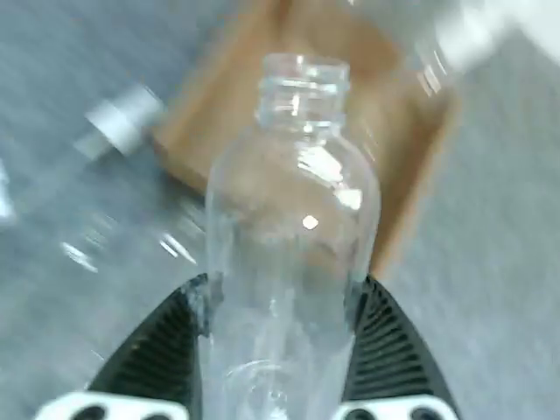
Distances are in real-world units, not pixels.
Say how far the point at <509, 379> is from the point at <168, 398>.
about 28.1 cm
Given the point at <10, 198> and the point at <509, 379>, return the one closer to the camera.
the point at <10, 198>
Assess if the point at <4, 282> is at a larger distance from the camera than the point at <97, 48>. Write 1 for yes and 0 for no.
0
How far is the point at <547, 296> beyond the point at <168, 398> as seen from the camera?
about 22.4 cm
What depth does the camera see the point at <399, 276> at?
about 28.2 cm
